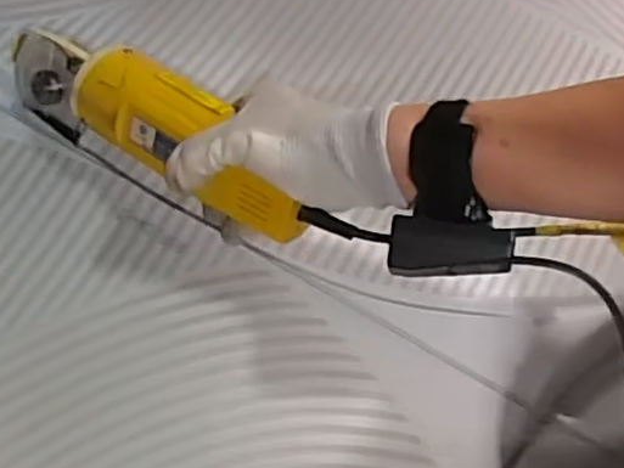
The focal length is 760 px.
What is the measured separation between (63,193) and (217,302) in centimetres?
12.8

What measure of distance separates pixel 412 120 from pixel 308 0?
0.866 feet

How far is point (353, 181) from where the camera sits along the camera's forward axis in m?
0.445

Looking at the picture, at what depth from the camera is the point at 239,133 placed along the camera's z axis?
448 mm

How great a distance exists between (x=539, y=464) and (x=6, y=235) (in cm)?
38.4

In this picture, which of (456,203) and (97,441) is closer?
(456,203)

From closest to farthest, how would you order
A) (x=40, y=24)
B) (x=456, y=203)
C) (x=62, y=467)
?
(x=456, y=203) < (x=62, y=467) < (x=40, y=24)

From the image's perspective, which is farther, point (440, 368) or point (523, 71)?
point (523, 71)

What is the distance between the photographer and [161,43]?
24.63 inches

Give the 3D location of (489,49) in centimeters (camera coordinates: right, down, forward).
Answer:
(15.0, -15.7, 62.1)

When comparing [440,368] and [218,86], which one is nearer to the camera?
[440,368]

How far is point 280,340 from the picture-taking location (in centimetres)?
52.8

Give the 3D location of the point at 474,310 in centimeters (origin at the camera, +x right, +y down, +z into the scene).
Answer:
(11.7, 5.4, 53.7)

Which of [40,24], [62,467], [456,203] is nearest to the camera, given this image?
[456,203]

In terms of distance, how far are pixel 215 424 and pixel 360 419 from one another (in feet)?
0.299

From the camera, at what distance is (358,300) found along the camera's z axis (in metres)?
0.531

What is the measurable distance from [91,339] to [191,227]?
0.092 metres

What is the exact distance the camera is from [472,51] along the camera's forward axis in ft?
2.046

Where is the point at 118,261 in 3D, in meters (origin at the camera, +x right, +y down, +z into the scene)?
(-0.122, 0.016, 0.541)

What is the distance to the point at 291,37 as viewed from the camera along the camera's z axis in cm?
63.0

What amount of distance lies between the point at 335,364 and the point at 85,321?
0.529ft

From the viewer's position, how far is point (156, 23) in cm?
63.4

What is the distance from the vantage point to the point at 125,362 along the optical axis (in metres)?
0.528
